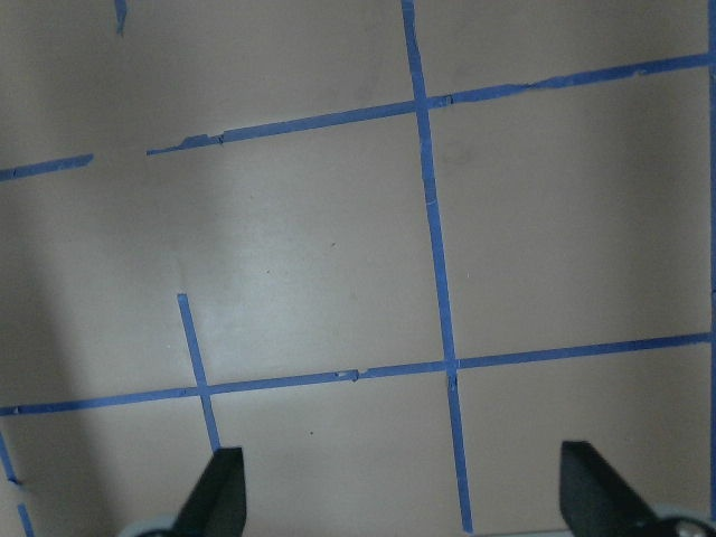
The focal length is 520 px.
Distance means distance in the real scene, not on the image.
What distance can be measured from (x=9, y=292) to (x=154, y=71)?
0.268 m

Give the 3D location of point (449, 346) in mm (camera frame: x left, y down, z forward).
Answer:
(-84, 73, 490)

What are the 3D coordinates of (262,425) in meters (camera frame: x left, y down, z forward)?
(0.099, 0.159, 0.526)

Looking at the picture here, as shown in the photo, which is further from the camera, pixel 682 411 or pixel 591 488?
pixel 682 411

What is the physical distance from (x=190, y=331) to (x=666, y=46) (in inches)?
19.14

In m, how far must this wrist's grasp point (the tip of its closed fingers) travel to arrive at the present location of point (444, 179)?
0.331

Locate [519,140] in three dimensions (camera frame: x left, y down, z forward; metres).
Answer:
(-0.136, -0.109, 0.443)

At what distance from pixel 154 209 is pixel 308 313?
17.3 cm

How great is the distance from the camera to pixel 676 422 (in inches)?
19.18

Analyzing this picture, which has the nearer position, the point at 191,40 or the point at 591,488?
the point at 591,488

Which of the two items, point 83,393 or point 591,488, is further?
point 83,393

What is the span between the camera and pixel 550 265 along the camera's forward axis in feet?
1.524

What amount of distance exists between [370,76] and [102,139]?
25.1cm

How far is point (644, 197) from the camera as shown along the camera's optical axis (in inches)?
17.49

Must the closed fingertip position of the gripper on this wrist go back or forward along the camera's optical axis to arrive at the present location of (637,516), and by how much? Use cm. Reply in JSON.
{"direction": "back", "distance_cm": 5.1}

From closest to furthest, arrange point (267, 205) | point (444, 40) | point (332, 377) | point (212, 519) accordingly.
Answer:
1. point (212, 519)
2. point (444, 40)
3. point (267, 205)
4. point (332, 377)

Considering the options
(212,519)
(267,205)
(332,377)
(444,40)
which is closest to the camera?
(212,519)

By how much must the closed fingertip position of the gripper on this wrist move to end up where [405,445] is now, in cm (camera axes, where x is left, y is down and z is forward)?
(-3.3, 11.9, 35.7)

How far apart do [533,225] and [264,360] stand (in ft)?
0.925

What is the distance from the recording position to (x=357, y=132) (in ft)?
1.488

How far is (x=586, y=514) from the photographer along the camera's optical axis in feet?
0.420

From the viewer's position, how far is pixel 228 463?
0.134 meters

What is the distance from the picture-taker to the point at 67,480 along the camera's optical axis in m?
0.562

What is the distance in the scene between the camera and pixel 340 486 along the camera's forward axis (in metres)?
0.534

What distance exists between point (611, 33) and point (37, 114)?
0.504 metres

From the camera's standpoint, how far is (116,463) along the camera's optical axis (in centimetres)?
55.1

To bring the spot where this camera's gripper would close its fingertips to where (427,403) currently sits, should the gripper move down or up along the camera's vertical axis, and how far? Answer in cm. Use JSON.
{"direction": "down", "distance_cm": 7.3}
